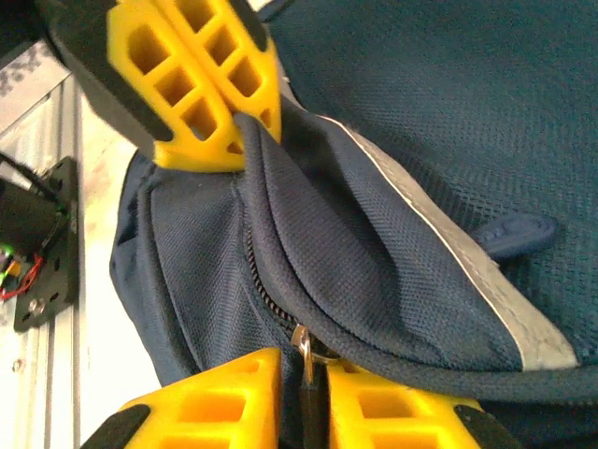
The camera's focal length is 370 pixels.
Q: Find which of the surface at (x=51, y=129) and the surface at (x=207, y=95) lies farther from the camera.
A: the surface at (x=51, y=129)
B: the surface at (x=207, y=95)
A: A: the surface at (x=51, y=129)
Q: Measure how far the surface at (x=51, y=129) and the surface at (x=247, y=376) are from each other.
A: 15 cm
B: 57 cm
C: 29 cm
D: 8 cm
A: B: 57 cm
Q: Which is further off, the surface at (x=247, y=376) or the surface at (x=194, y=121)?
A: the surface at (x=247, y=376)
B: the surface at (x=194, y=121)
A: B: the surface at (x=194, y=121)
Q: What's the camera depth reading for the surface at (x=130, y=49)?
A: 3 cm
B: 5 cm
C: 19 cm
D: 10 cm
A: D: 10 cm
Q: Need depth of the surface at (x=41, y=106) from the camera.
A: 35 cm
B: 90 cm
C: 56 cm
A: C: 56 cm
